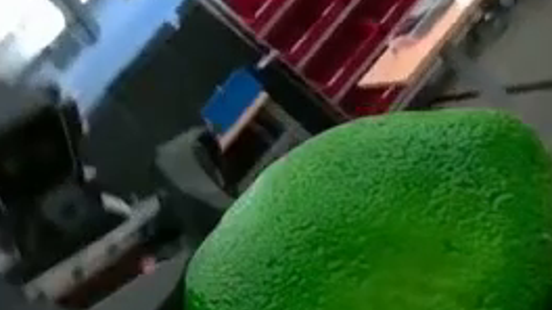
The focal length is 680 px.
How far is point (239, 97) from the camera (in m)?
4.212
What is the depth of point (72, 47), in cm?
454.0
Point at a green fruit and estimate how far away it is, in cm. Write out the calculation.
Position in the image: (379, 267)
Edge pixels: (187, 308), (550, 308)
Size in the image = 550 − 187 = 363 px
Physical size ≈ 4.9 cm
Depth = focal length × physical size ÷ size in the image = 680 × 4.9 ÷ 363 = 9.2 cm
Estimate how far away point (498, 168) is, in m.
0.092
